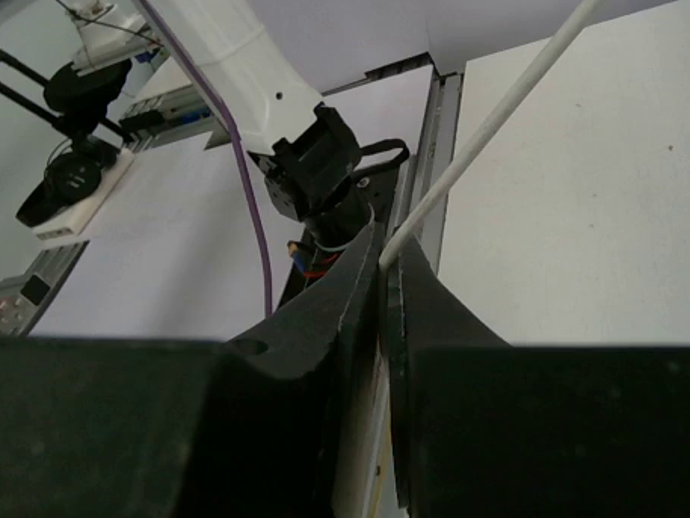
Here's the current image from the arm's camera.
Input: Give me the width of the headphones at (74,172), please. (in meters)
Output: I'd estimate 0.064 m.
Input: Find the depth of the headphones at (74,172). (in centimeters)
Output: The headphones at (74,172) sits about 84.8 cm away.
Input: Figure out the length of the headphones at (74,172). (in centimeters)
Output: 14.7 cm end to end.
